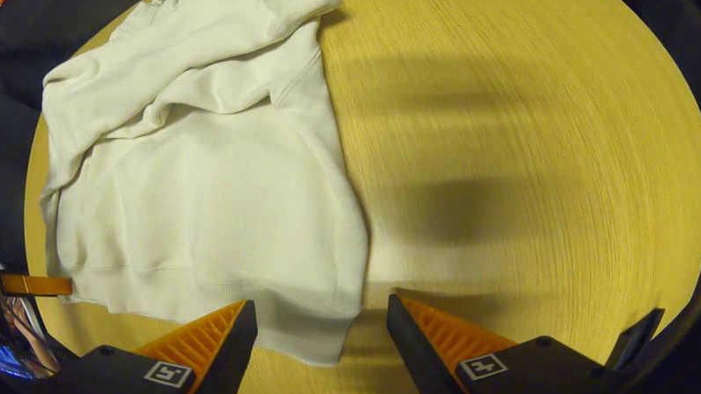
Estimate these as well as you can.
pixel (x=375, y=201) z distance from camera: 162 mm.
farther item, pixel (x=364, y=258) vs pixel (x=254, y=65): Pixel (x=254, y=65).
range delta pixel (x=126, y=185) minus pixel (x=299, y=277): 31 mm.
